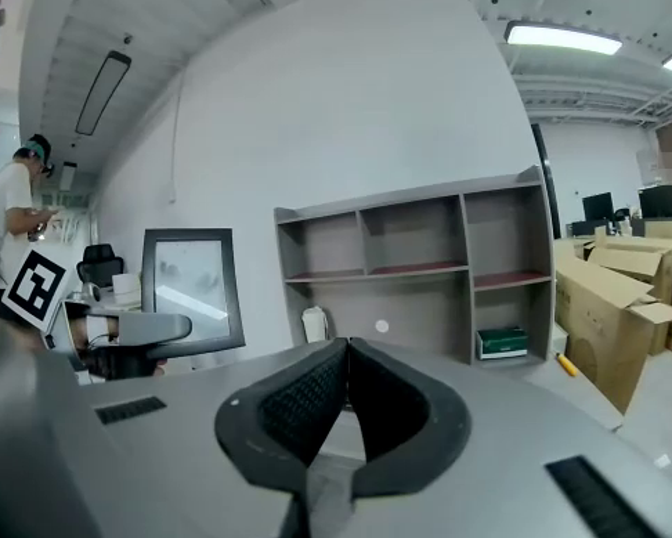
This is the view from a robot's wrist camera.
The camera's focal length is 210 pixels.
Looking at the dark rectangle at (190, 291) and pixel (441, 351), what sits nearer the lens is the dark rectangle at (190, 291).
Comparing pixel (512, 96) and pixel (206, 145), the smaller distance from the camera belongs to pixel (512, 96).
In this photo, of pixel (365, 321) and pixel (517, 83), the more distant one is pixel (517, 83).
